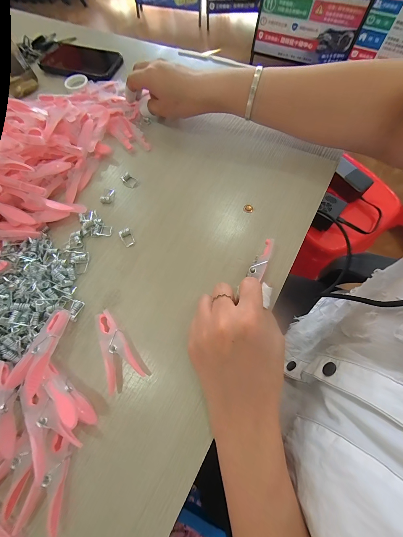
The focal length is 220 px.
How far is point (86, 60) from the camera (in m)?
0.411
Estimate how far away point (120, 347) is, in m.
0.219
